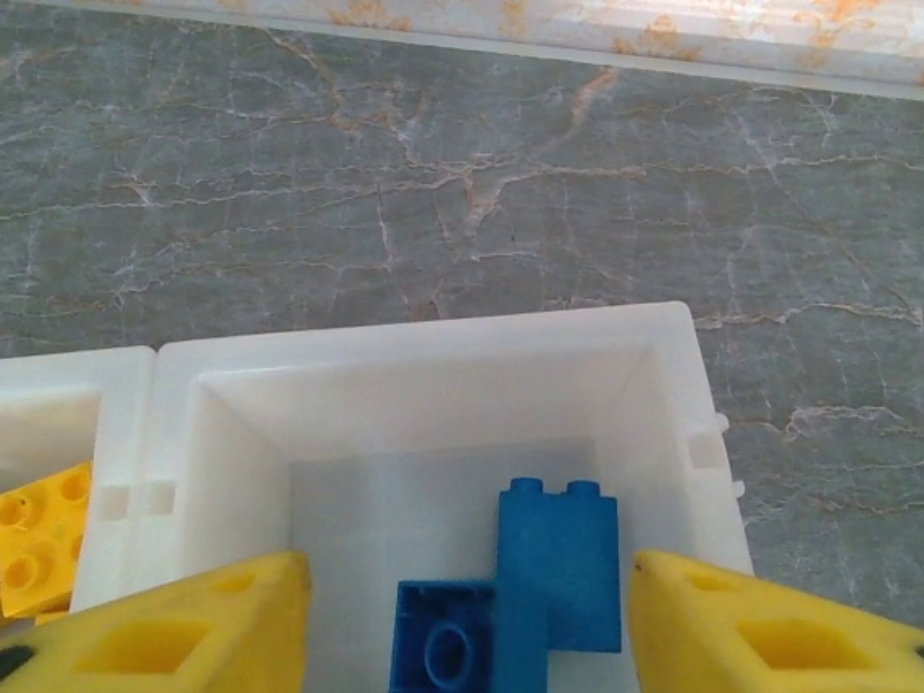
The yellow brick near <39, 517> is on the left or the right of the end effector? Answer: left
Looking at this photo, what's the depth of the blue lego near <441, 627>? Use millimetres. Leave out the unit. Answer: 146
To get my fingers lined up with the blue lego near <441, 627>, which way and how far do I move sideways? Use millimetres. Leave out the unit. Count right as positive. Answer: -7
